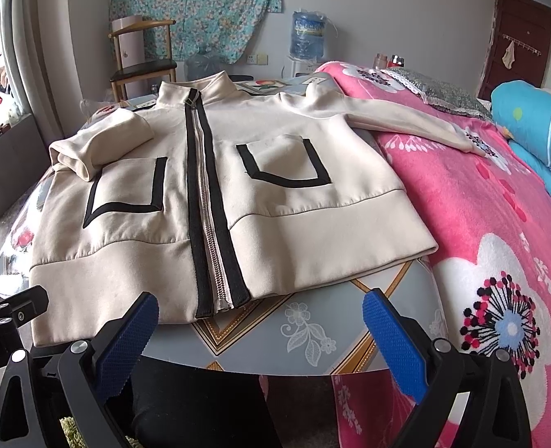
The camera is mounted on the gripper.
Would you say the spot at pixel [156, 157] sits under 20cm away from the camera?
no
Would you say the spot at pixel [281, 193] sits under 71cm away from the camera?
yes
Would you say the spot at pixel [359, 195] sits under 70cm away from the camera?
yes
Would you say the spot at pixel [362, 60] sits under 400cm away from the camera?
yes
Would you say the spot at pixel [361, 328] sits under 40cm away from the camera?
yes
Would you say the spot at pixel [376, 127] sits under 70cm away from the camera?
yes
